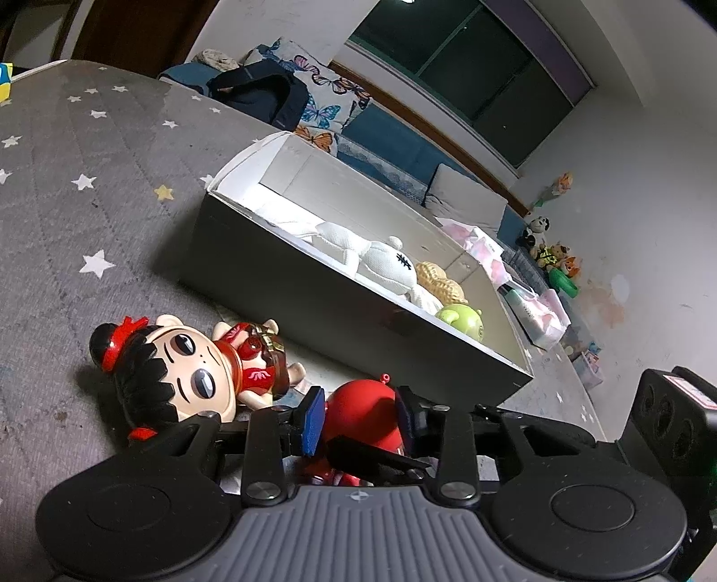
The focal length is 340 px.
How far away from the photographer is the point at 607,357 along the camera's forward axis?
5.769 feet

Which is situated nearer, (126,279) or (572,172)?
(126,279)

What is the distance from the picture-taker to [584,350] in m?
1.709

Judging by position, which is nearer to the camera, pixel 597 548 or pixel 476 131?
pixel 597 548

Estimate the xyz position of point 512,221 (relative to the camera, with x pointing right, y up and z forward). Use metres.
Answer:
(1.177, 0.725, 2.330)

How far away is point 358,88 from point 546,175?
1997mm

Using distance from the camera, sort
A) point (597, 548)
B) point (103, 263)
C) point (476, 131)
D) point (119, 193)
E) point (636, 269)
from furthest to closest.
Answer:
point (476, 131) → point (636, 269) → point (119, 193) → point (103, 263) → point (597, 548)

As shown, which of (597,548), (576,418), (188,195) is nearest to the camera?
(597,548)

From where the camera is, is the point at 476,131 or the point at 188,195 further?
the point at 476,131

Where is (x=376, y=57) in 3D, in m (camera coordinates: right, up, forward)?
(0.111, 1.860, 1.869)

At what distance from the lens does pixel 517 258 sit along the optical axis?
2.348 meters

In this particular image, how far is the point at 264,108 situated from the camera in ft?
3.450

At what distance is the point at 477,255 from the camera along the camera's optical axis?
47.7 centimetres

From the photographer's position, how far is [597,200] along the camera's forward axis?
2031mm

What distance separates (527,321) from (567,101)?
3.179 metres

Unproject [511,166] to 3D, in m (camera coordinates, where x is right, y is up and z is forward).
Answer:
(1.439, 1.418, 2.726)

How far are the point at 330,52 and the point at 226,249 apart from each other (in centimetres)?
195.0

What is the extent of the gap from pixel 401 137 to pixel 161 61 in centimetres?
162.5

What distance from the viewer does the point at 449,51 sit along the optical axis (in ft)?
6.502

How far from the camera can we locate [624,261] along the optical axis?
1778 mm

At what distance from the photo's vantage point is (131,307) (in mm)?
162

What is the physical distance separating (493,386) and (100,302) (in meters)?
0.288

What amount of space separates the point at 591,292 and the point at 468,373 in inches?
92.01
